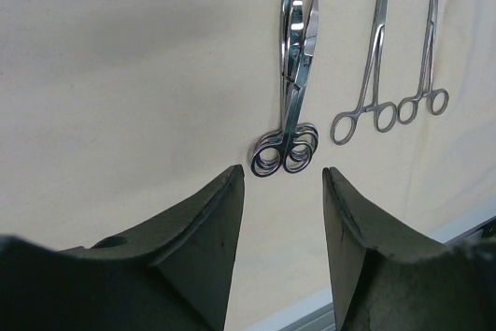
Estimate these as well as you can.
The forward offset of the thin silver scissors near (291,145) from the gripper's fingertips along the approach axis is 0.08 m.
